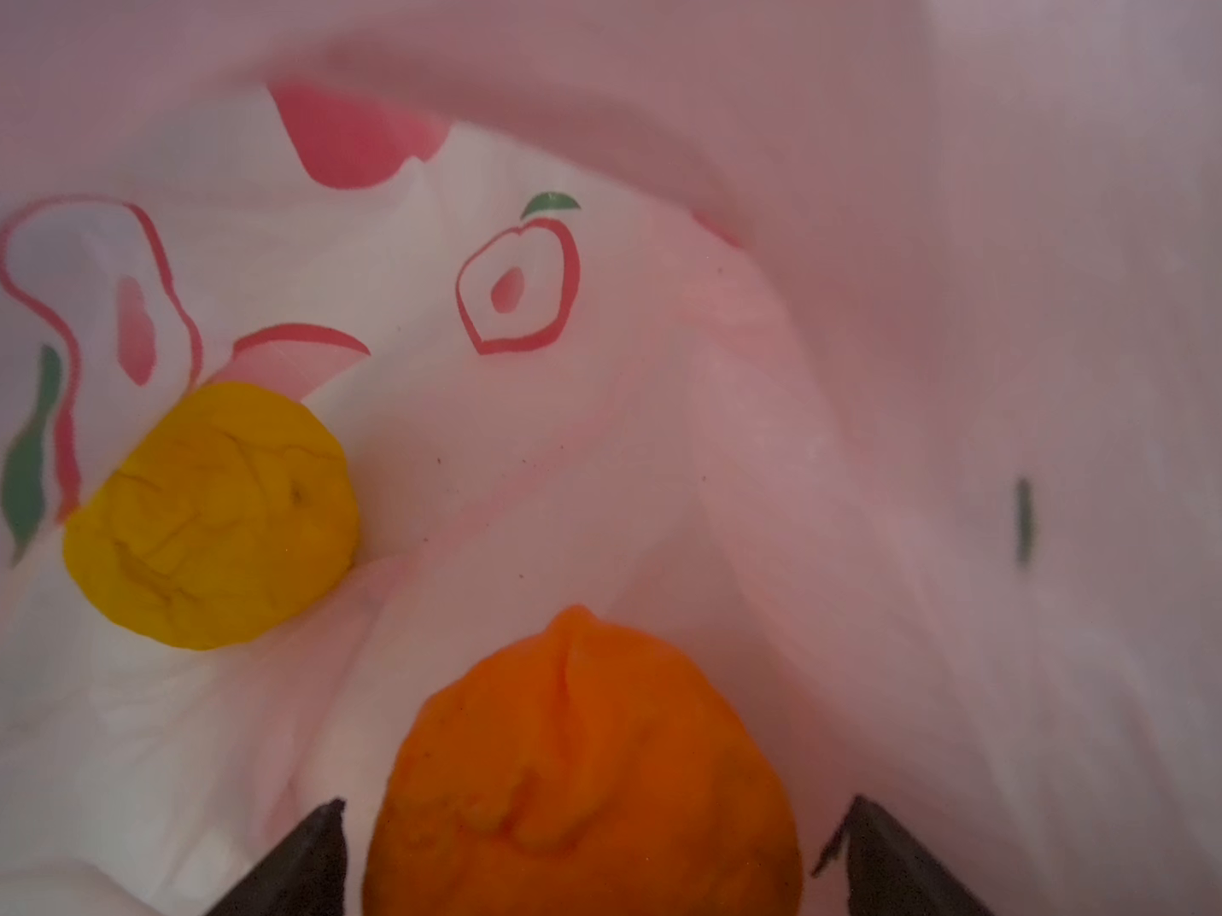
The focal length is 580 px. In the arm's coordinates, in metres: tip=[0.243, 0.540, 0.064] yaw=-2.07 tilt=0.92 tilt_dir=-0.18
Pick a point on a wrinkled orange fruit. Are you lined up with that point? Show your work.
Wrinkled orange fruit: at (584, 852)
Where the gripper would land, going straight down: (591, 831)
Offset right in the picture ≈ 0.005 m
Offset up in the picture ≈ -0.001 m
Picture right, in the arm's axes = (cos(yaw), sin(yaw)) = (cos(-2.07), sin(-2.07)) = (-0.479, -0.878)
Picture up, in the arm's axes = (-sin(yaw), cos(yaw)) = (0.878, -0.479)
Move = offset right × picture right + offset up × picture up = 0.005 × (-0.479, -0.878) + (-0.001) × (0.878, -0.479) = (-0.003, -0.004) m
New position = tip + move = (0.243, 0.540) + (-0.003, -0.004) = (0.240, 0.536) m
Length of the move = √((-0.003)² + (-0.004)²) = 0.005 m
Lined up (within 0.02 m)? 0.005 < 0.02, so yes
